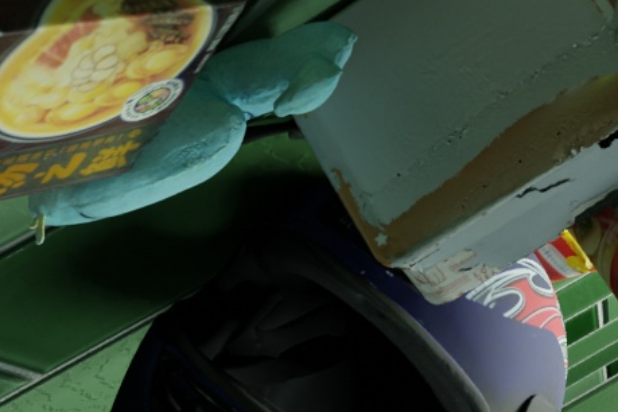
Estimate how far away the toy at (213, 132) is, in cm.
57.0
